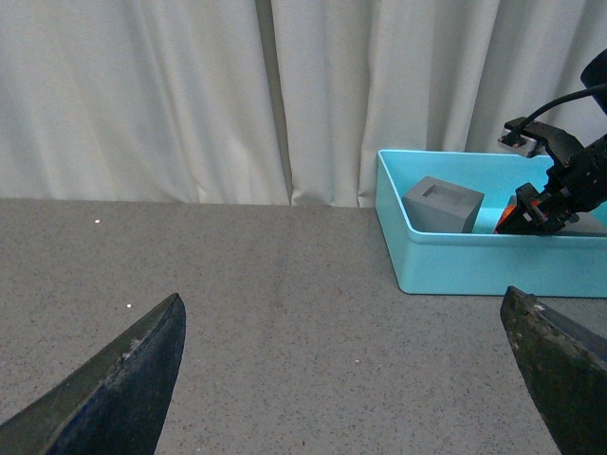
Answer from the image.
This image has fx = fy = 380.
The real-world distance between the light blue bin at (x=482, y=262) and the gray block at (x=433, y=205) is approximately 10.0 centimeters.
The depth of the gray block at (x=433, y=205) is 50.9 centimeters.
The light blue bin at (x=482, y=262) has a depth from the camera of 45.1 centimeters.
